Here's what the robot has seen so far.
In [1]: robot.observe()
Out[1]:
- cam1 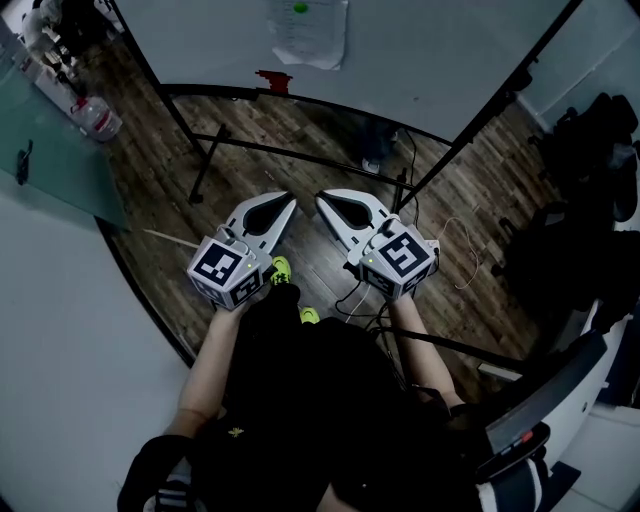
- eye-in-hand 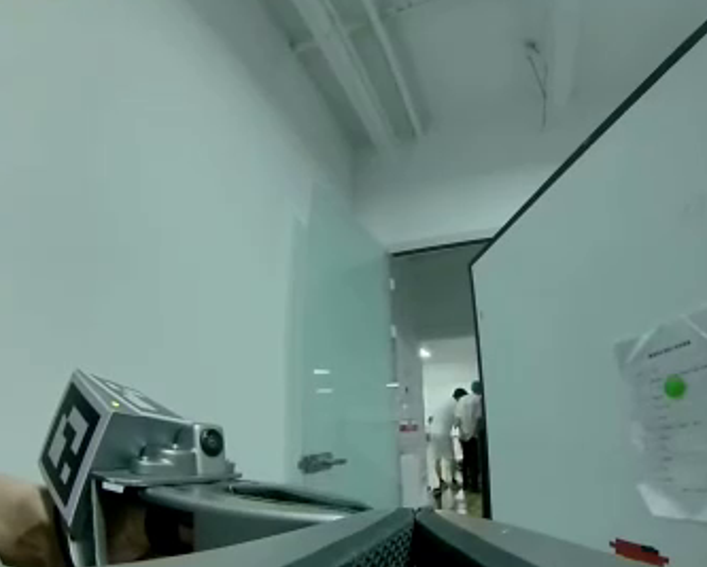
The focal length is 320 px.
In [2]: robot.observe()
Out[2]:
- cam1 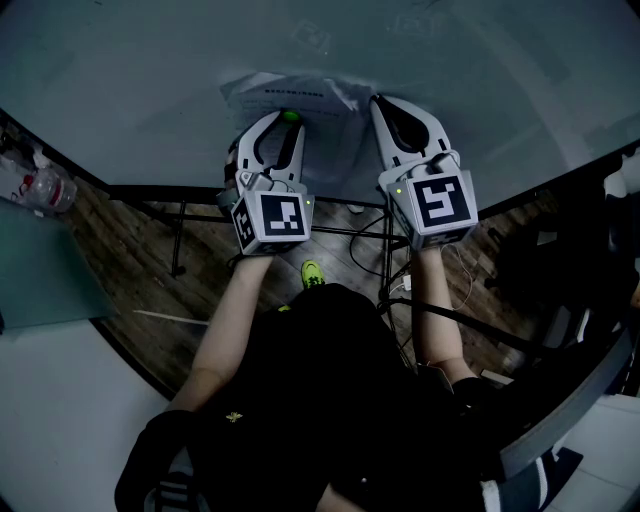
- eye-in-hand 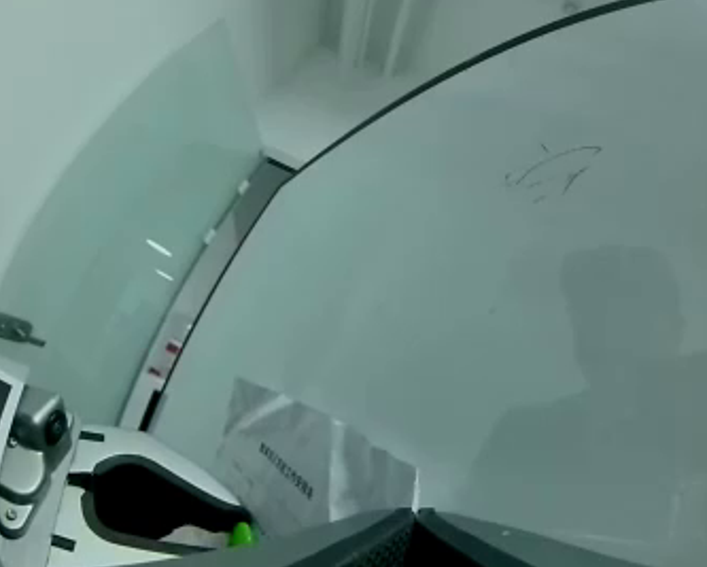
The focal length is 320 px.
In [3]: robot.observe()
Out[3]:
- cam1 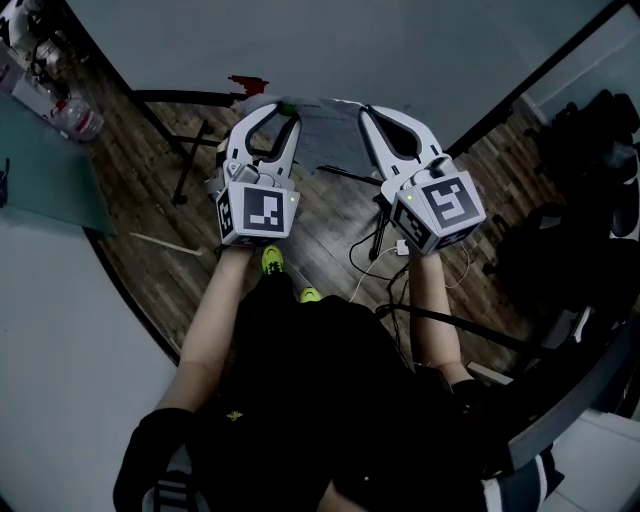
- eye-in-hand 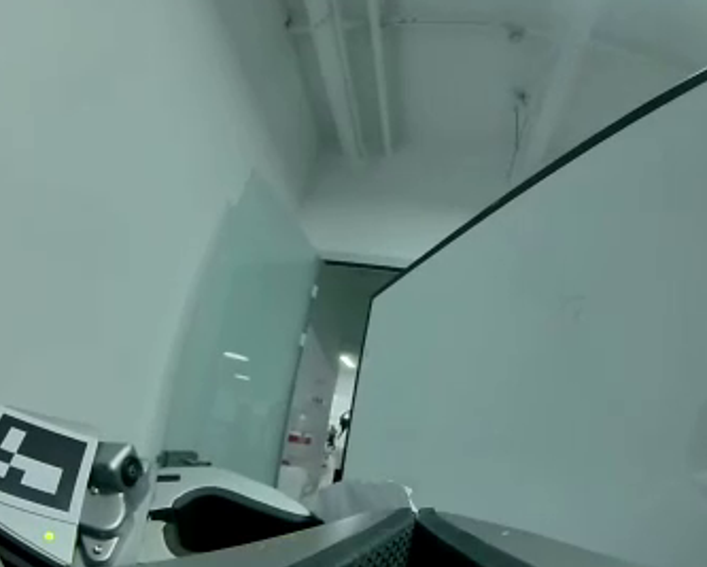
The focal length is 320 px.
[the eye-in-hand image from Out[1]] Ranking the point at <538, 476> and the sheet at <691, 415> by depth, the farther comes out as the point at <538, 476>.
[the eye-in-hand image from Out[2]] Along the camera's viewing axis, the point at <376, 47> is 212.9 cm out.
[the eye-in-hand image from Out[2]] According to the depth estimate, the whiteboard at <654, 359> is 6.3 cm from the camera.
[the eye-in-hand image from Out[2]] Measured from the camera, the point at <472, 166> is 19.8 cm away.
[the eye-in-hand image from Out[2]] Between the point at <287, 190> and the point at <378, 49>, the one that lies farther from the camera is the point at <378, 49>.
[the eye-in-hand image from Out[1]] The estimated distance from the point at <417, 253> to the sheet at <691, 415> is 201.7 cm.
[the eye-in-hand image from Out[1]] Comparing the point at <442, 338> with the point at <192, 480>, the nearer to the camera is the point at <192, 480>.
